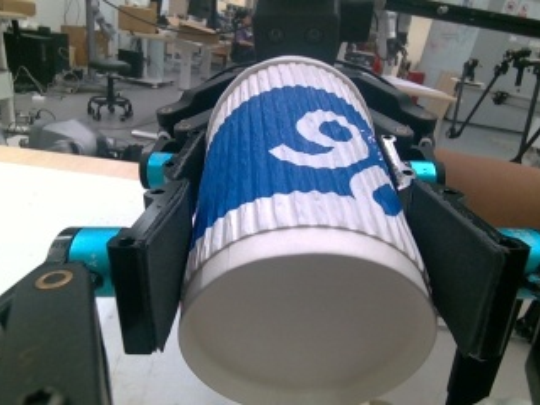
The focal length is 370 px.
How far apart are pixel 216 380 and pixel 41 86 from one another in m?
4.192

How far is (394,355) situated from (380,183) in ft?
0.128

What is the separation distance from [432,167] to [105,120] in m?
3.243

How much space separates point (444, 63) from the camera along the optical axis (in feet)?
11.399

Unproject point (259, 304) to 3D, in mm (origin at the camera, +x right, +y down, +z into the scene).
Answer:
(-2, 20, 73)

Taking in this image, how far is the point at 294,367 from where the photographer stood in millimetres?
81

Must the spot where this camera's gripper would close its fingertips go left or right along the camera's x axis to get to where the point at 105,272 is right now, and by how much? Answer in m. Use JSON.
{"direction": "left", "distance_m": 0.045}

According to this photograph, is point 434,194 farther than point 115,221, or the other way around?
point 115,221

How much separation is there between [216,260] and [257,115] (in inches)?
1.91

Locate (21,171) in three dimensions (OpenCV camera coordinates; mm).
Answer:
(-330, -41, 479)

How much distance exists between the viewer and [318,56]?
0.179m

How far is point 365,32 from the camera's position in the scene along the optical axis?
0.592ft

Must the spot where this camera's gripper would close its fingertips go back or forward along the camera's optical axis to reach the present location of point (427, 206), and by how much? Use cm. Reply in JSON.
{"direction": "back", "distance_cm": 2.1}

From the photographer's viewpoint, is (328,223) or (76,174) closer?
(328,223)

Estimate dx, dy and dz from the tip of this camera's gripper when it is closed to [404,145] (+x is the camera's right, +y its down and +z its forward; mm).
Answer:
(47, -31, 39)

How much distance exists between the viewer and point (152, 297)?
73 millimetres

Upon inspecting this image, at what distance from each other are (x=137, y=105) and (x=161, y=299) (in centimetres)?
390.1

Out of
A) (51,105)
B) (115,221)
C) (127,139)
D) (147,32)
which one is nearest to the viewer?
(115,221)

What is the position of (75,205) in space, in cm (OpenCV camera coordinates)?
(-22.7, 0.3, 42.3)

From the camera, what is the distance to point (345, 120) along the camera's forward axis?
4.03 inches

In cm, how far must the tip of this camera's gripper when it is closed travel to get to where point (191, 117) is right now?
9.1

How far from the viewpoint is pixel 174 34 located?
2.418m

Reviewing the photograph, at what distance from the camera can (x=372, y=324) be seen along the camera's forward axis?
0.251 feet

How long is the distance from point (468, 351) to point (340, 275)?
1.31 inches

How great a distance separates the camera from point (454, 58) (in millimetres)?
3399

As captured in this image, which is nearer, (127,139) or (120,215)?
(120,215)

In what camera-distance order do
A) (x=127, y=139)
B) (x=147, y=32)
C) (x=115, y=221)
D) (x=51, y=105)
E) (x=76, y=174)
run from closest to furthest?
(x=115, y=221) → (x=76, y=174) → (x=147, y=32) → (x=127, y=139) → (x=51, y=105)
